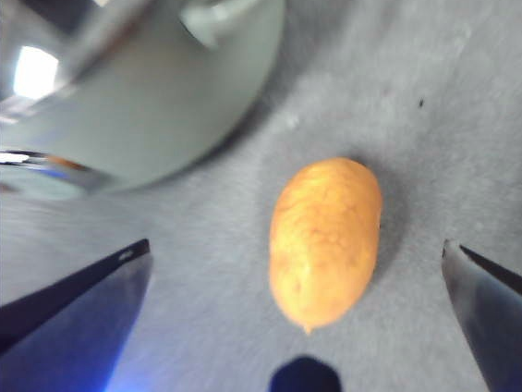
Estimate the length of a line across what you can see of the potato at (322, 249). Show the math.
Real size: about 8.8 cm
Edge pixels: (316, 327), (330, 159)
Apparent size = sqrt((330 - 316)^2 + (327 - 159)^2) = 169 px
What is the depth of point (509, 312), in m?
0.08
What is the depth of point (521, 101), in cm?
25.9
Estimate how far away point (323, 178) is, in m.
0.22
